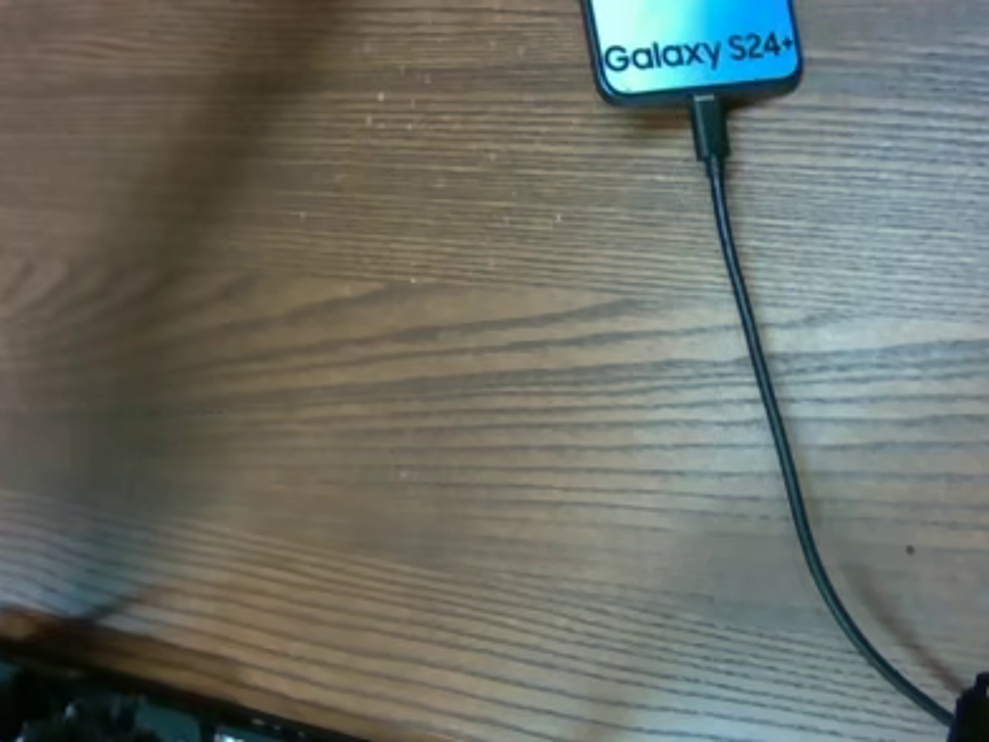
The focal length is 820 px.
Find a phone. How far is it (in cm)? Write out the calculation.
Location: (679, 49)
Endpoints: (591, 53), (801, 53)
Apparent size = 801 − 591 = 210 px
True size ≈ 7.5 cm
Distance from the camera = focal length × true size / apparent size = 820 × 7.5 / 210 = 29.3 cm
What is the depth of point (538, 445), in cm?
33.5
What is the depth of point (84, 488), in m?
0.42
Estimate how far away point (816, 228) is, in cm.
29.6
